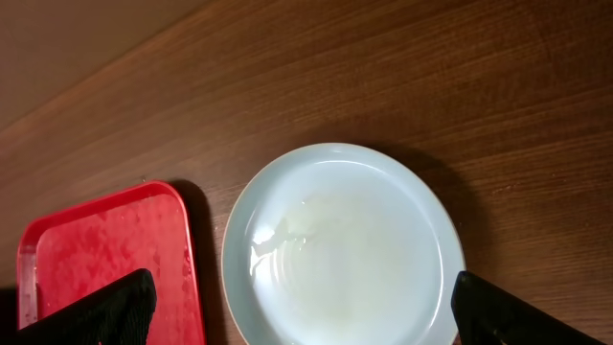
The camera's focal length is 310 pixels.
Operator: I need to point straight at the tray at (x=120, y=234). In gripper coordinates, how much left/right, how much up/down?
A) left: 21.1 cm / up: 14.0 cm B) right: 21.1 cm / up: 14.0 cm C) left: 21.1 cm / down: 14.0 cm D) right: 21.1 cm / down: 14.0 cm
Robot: C)
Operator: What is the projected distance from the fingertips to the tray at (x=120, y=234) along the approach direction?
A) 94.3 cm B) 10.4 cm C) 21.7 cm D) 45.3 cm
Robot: C)
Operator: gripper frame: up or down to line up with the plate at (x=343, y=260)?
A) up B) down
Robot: B)
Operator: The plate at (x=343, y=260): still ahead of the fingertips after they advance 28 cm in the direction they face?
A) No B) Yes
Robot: A)
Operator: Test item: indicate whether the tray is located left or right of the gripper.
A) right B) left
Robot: B)
